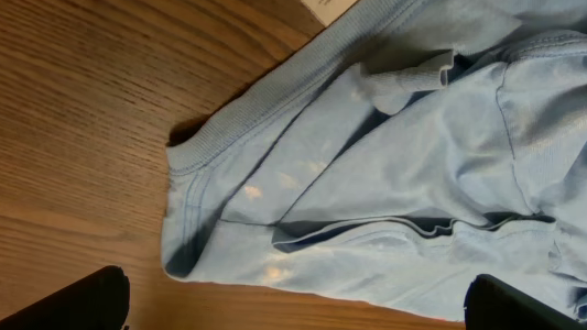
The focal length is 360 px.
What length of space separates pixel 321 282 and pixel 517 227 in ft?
0.46

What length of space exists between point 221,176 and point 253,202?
2.7 centimetres

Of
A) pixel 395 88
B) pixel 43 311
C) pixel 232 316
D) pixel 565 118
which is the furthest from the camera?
pixel 232 316

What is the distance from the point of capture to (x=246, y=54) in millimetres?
169

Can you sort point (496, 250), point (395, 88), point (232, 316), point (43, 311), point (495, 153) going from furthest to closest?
1. point (232, 316)
2. point (496, 250)
3. point (495, 153)
4. point (395, 88)
5. point (43, 311)

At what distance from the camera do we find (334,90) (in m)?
0.18

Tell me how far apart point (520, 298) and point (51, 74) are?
7.84 inches

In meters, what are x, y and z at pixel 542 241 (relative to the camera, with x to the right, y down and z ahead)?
(0.180, 0.055, 0.254)

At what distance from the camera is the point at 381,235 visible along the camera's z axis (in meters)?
0.24

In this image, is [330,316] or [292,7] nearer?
[292,7]

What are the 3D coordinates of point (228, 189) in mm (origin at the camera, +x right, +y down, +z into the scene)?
(-38, 15, 213)

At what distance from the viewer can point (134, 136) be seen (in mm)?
191

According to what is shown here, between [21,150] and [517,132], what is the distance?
0.867 ft

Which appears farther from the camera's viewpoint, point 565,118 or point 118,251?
point 118,251

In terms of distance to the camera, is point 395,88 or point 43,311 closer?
point 43,311

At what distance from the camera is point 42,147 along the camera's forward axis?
0.19 metres

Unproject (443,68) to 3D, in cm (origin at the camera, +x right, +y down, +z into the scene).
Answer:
(6.0, -3.9, 14.2)

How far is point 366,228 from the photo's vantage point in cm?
23.2

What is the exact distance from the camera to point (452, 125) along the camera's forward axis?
19.4 cm

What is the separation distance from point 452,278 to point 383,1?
0.22 m

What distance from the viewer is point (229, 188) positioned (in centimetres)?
21.3

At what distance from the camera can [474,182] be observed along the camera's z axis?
22.7 centimetres

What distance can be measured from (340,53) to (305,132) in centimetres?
4.5
